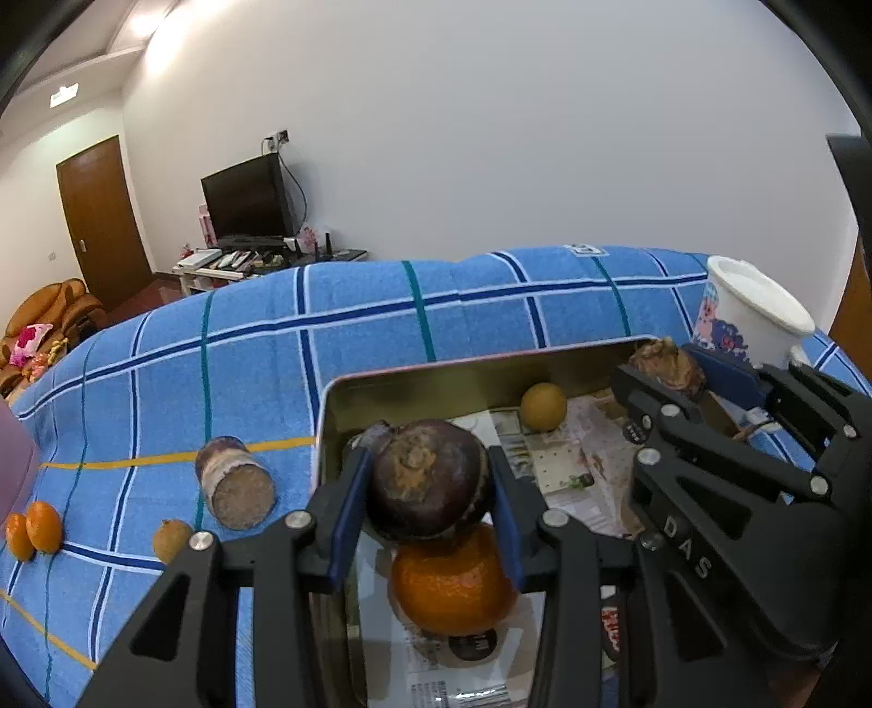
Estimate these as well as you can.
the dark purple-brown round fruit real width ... 3.9 cm.
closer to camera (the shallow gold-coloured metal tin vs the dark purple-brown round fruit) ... The dark purple-brown round fruit.
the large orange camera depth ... 9.1 cm.
